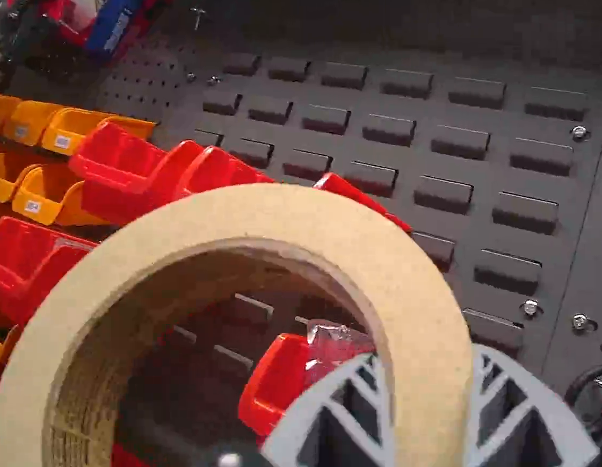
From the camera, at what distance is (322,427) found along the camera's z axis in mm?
95

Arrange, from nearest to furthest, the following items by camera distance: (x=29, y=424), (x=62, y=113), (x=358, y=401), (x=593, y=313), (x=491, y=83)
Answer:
(x=358, y=401) < (x=29, y=424) < (x=593, y=313) < (x=491, y=83) < (x=62, y=113)

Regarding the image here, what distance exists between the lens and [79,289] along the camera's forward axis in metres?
0.14

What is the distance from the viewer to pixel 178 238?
143 millimetres

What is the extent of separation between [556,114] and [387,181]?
0.518ft

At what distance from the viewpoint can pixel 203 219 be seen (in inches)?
5.70

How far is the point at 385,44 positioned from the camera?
1.691ft

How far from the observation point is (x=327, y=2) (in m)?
0.57

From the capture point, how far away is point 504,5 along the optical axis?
45.7 centimetres

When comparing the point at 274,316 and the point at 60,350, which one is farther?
the point at 274,316

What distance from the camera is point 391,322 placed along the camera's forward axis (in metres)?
0.12

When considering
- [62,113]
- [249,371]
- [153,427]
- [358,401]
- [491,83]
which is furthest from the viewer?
[62,113]

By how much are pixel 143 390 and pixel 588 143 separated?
47.3 cm

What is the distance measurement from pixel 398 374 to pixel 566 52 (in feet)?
1.36

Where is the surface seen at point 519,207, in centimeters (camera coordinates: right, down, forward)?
(17.0, -2.0, 39.3)

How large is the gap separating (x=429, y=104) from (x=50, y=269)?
341mm

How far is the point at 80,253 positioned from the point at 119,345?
31.7 centimetres

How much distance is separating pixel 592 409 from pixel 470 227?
16.8 cm

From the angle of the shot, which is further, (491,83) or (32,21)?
(32,21)

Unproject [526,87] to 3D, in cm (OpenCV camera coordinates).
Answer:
(19.1, -12.8, 42.3)

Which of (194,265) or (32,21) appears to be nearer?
(194,265)

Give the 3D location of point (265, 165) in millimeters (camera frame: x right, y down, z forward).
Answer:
(-40, -69, 547)

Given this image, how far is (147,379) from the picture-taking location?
540mm
